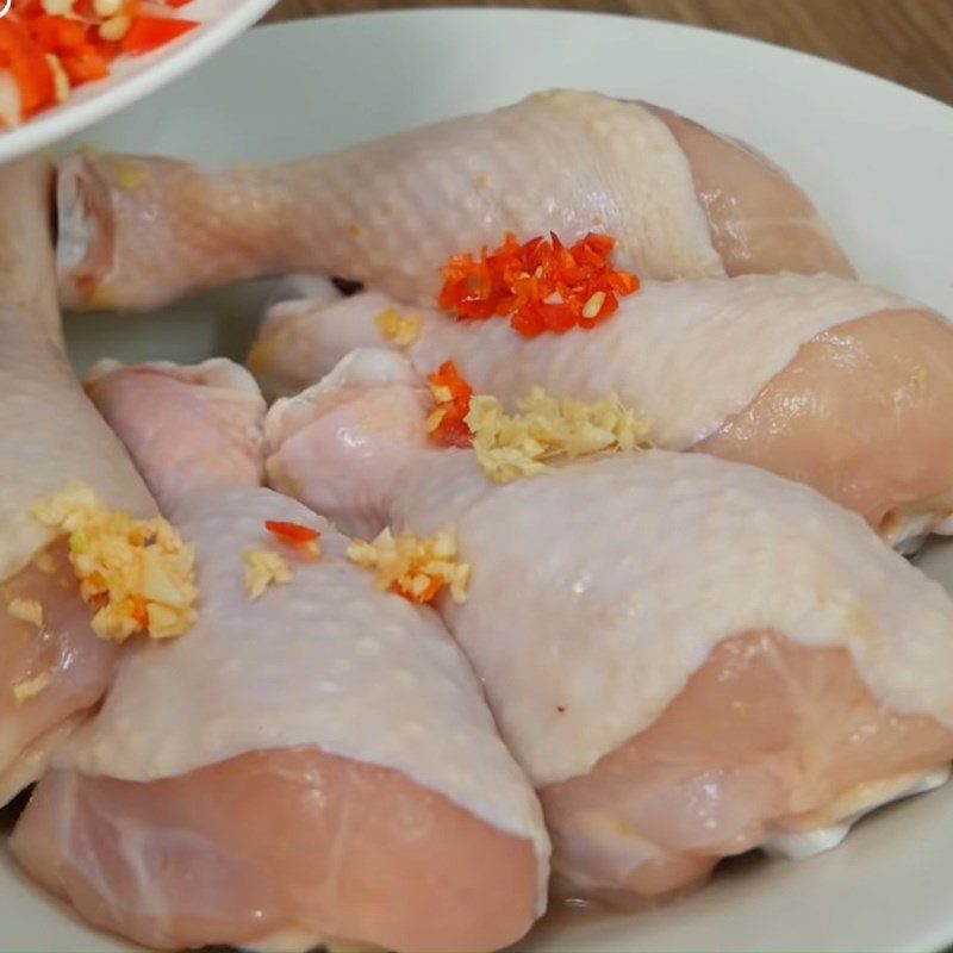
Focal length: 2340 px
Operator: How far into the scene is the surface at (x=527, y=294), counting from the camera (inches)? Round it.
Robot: 15 in or so.
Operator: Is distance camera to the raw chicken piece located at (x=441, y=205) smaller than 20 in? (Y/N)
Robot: Y
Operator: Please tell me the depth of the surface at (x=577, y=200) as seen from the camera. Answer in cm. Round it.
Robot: 41 cm, roughly.
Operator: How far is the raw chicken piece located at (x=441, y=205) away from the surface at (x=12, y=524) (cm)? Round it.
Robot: Around 11 cm, point to point.
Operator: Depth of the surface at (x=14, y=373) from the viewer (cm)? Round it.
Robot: It's about 38 cm away.
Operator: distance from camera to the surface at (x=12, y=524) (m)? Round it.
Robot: Roughly 0.35 m.
